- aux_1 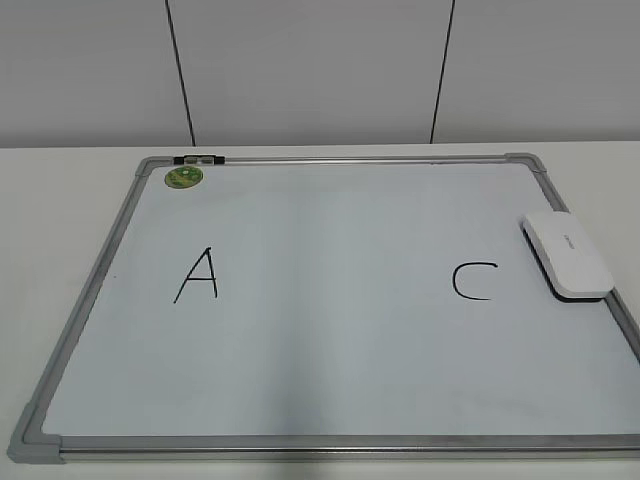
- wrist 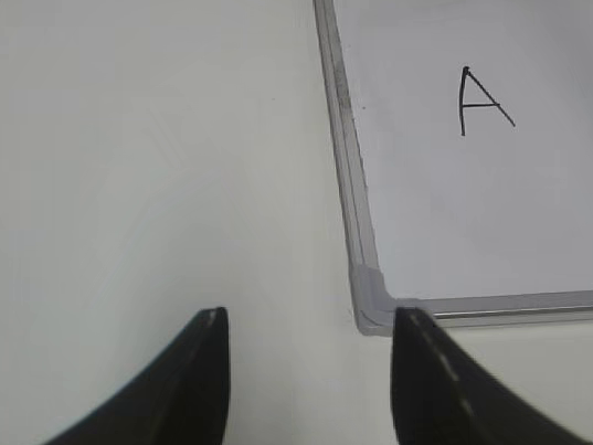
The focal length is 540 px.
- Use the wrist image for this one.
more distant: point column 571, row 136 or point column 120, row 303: point column 571, row 136
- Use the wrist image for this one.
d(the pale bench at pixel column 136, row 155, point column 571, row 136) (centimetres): 36.4
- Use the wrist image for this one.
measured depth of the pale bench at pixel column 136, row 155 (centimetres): 45.1
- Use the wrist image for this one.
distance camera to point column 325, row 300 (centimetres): 37.4
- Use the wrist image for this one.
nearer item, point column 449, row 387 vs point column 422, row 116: point column 449, row 387
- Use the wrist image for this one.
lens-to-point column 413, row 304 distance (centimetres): 36.6
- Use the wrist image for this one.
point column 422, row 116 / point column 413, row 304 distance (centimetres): 18.4
